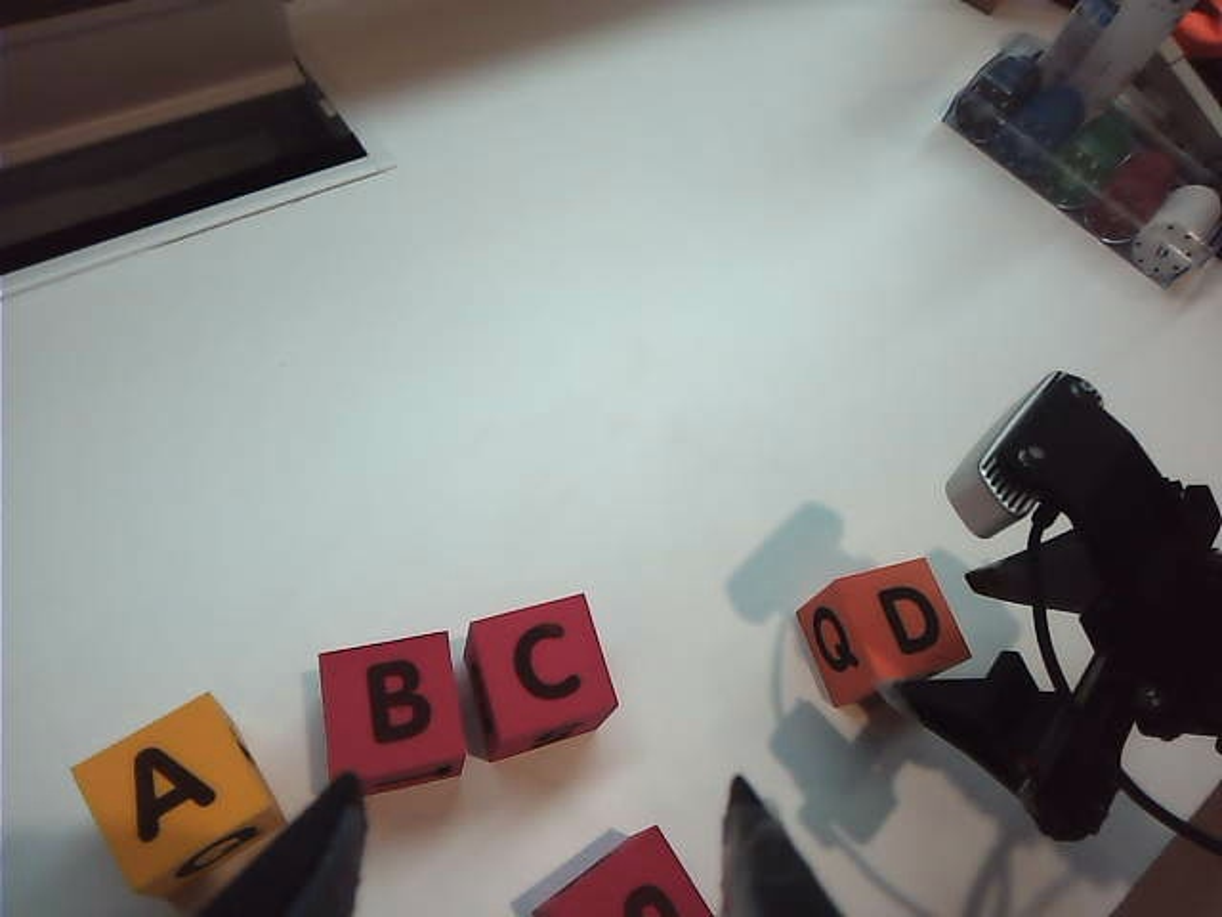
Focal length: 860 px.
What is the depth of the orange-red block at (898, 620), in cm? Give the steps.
True size ≈ 6.9 cm
Edges: (813, 654), (946, 602)
Size in pixels = √((946 - 813)² + (654 - 602)²) = 143 px
Distance = focal length · true size / size in pixels = 860 · 6.9 / 143 = 41.5 cm
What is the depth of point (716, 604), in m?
0.442
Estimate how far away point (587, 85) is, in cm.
59.7
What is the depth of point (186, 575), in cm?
39.5
